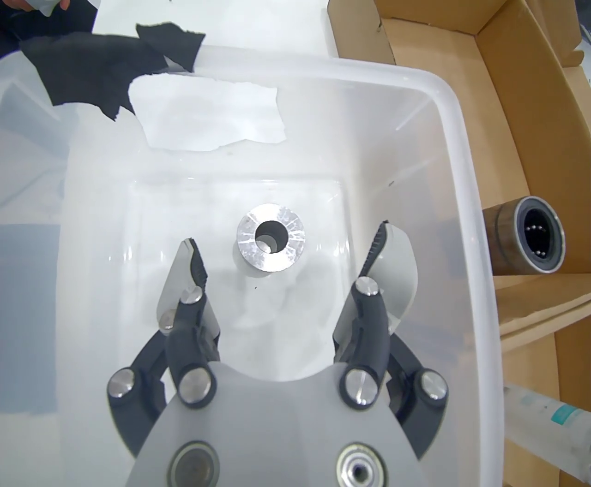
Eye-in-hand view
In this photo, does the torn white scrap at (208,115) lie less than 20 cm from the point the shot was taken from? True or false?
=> true
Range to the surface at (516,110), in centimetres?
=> 22.6
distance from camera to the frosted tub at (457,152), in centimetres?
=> 9.5
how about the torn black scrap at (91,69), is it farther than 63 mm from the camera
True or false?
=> true
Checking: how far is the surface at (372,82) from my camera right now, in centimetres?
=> 9.7
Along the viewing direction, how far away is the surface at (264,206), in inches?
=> 5.0
